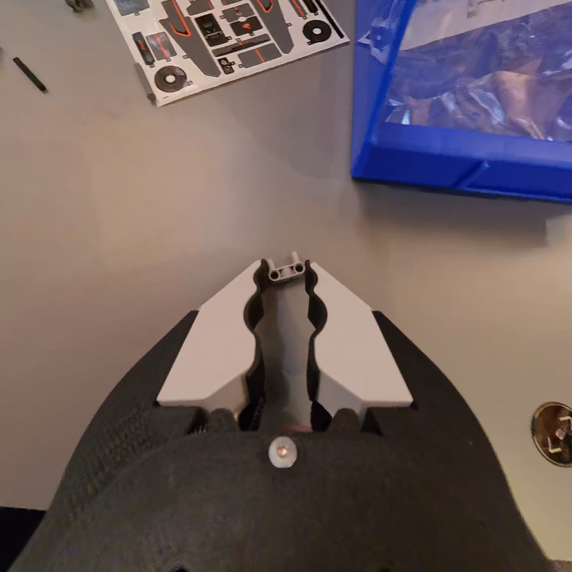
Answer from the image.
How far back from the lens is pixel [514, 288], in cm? 16.2 cm
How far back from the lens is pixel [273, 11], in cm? 19.7 cm
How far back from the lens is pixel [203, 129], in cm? 17.3 cm
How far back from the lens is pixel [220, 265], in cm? 15.4 cm
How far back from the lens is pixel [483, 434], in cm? 5.6 cm
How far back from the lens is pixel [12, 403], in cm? 13.2 cm
